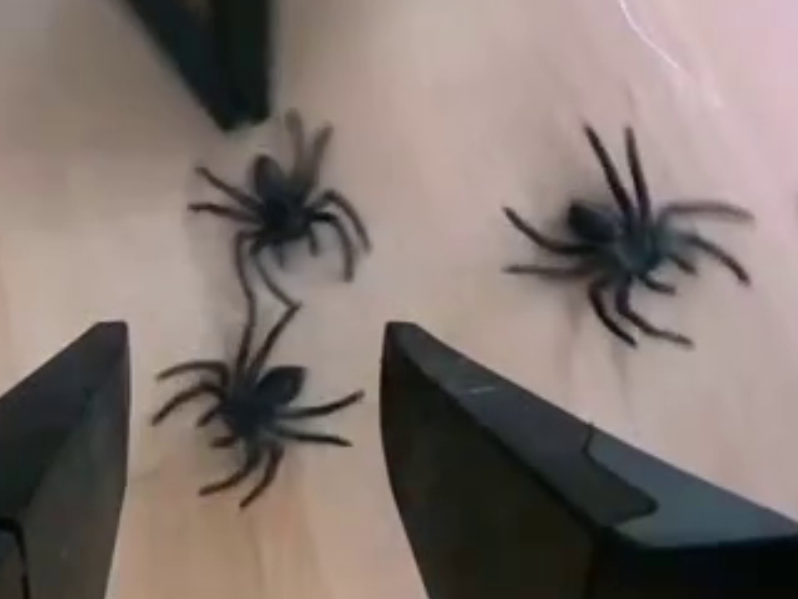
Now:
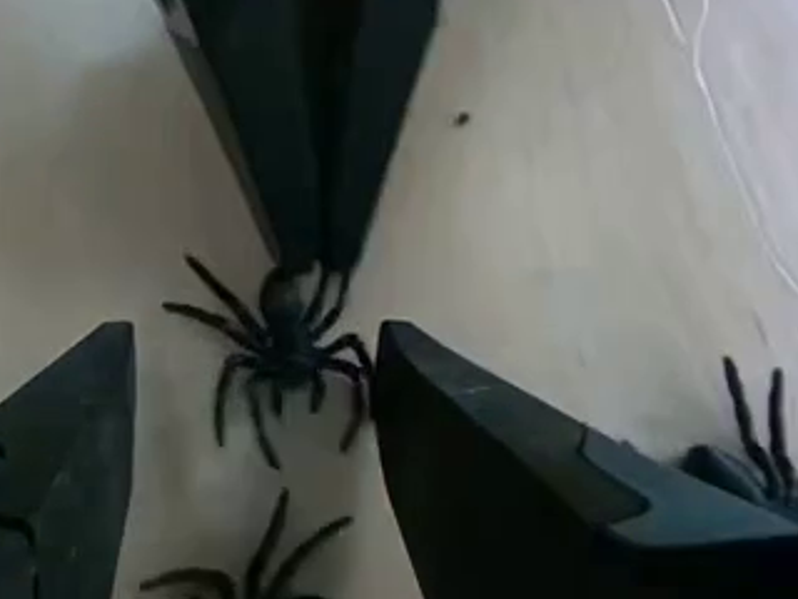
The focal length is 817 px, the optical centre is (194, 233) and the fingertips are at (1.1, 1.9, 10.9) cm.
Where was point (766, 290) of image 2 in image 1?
[627, 51]
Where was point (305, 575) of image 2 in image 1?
[276, 351]
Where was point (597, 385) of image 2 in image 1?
[499, 176]
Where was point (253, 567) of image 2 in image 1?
[240, 355]
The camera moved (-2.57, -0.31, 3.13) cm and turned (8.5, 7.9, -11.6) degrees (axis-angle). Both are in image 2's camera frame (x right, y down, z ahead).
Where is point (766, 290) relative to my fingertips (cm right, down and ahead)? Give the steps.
Match in image 1: (627, 51)
Lens distortion: small
Corrected for the turn = (627, 51) rotated by (-8.5, -7.9, 11.6) degrees = (501, 254)
Shift in x = 501 - 766 = -265 px
Pixels from centre = 501 - 194 = 307 px
Depth = (focal length * move right - pixels from centre * move ahead) / shift = (817 * (-2.57) - 307 * 3.13) / (-265) = (-2099.69 - 960.91) / (-265) = -3060.6 / (-265) = 11.5 cm
Right of the camera = (x - centre x) * depth / focal length = (766 - 194) * 11.5 / 817 = 8.1 cm
Down from the camera = (y - centre y) * depth / focal length = (290 - 233) * 11.5 / 817 = 0.8 cm
Offset = (right, down, depth) - fingertips = (8.1, 0.8, 11.5) - (1.1, 1.9, 10.9) = (7.0, -1.1, 0.6) cm
Would closing now pinch that exact spot? no
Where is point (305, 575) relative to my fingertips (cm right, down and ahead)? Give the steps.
Match in image 1: (276, 351)
Lens distortion: small
Corrected for the turn = (276, 351) rotated by (-8.5, -7.9, 11.6) degrees = (126, 481)
Shift in x = 126 - 305 = -179 px
Pixels from centre = 126 - 194 = -68 px
Depth = (focal length * move right - pixels from centre * move ahead) / shift = (817 * (-2.57) - (-68) * 3.13) / (-179) = (-2099.69 - (-212.84)) / (-179) = -1886.85 / (-179) = 10.5 cm
Right of the camera = (x - centre x) * depth / focal length = (305 - 194) * 10.5 / 817 = 1.4 cm
Down from the camera = (y - centre y) * depth / focal length = (575 - 233) * 10.5 / 817 = 4.4 cm
Offset = (right, down, depth) - fingertips = (1.4, 4.4, 10.5) - (1.1, 1.9, 10.9) = (0.3, 2.5, -0.4) cm
Would closing now pinch that exact spot? no
